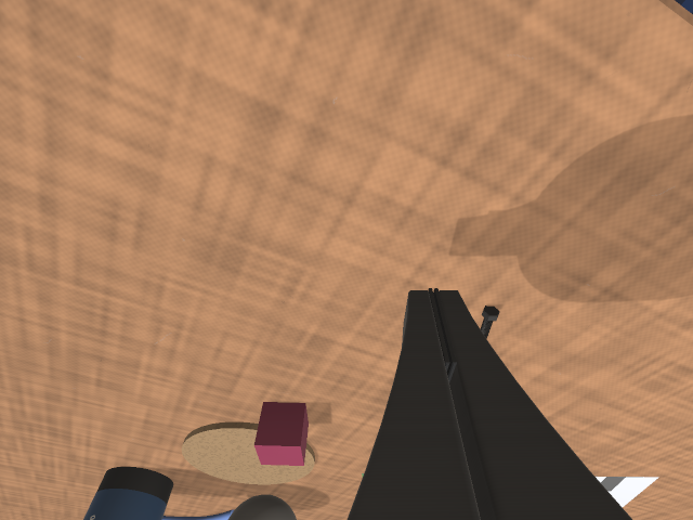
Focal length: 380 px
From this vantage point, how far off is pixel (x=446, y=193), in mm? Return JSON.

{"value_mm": 128}

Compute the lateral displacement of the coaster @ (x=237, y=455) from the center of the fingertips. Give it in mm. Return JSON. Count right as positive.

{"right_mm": -99}

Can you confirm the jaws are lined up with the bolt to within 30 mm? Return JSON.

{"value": false}

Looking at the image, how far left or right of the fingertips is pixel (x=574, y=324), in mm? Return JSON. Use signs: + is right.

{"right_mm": 75}

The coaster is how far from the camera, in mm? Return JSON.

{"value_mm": 258}

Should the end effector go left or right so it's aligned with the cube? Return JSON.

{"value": "left"}

